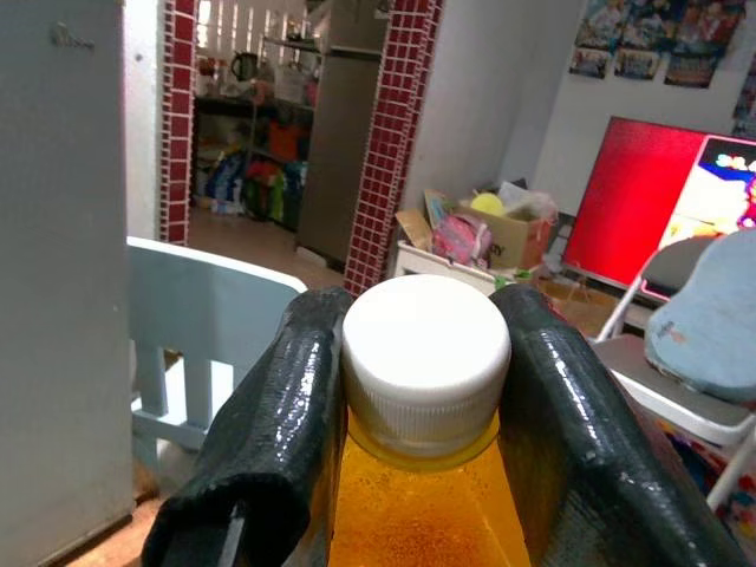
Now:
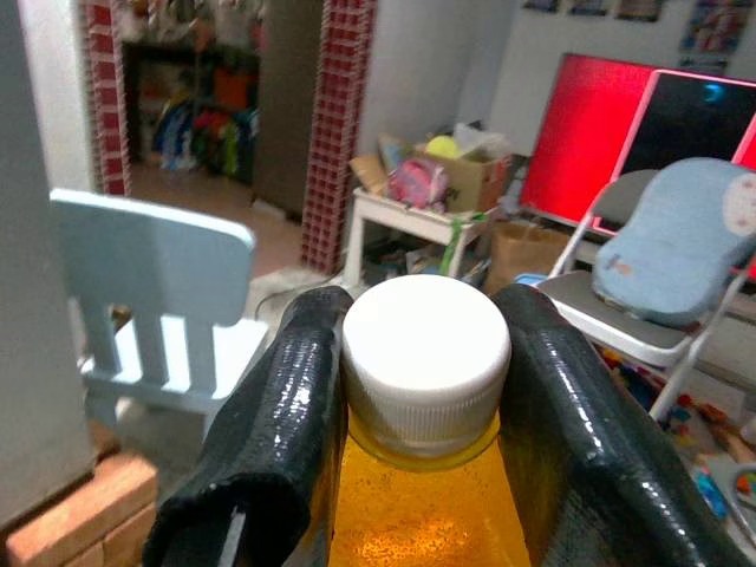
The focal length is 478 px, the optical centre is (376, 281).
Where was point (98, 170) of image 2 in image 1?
[163, 215]
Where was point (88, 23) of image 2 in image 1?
[170, 82]
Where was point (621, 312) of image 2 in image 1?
[677, 383]
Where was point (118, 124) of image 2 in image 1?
[186, 175]
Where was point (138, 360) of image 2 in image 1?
[185, 403]
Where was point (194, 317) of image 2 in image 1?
[241, 363]
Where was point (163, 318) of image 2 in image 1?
[213, 362]
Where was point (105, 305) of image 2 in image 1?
[159, 347]
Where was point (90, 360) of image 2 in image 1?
[138, 400]
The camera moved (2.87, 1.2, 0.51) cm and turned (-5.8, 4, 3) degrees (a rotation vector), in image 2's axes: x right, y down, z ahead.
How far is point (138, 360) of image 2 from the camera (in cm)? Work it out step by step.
In image 1: (185, 403)
Lens distortion: small
With the camera's turn undone = (185, 403) rotated by (5.8, -4, -3) degrees = (155, 366)
Parallax in x = 155 − 138 = 17 px
Pixels from centre = 155 − 376 = -221 px
Depth = (focal length × move right − pixels from centre × move ahead) ÷ parallax = (478 × 2.87 − (-221) × 0.51) ÷ 17 = (1371.86 − (-112.71)) ÷ 17 = 1484.57 ÷ 17 = 87.3 cm
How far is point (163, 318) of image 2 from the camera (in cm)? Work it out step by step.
In image 1: (213, 362)
Lens distortion: small
With the camera's turn undone = (213, 362) rotated by (5.8, -4, -3) degrees = (180, 324)
Parallax in x = 180 − 163 = 17 px
Pixels from centre = 180 − 376 = -196 px
Depth = (focal length × move right − pixels from centre × move ahead) ÷ parallax = (478 × 2.87 − (-196) × 0.51) ÷ 17 = (1371.86 − (-99.96)) ÷ 17 = 1471.82 ÷ 17 = 86.6 cm
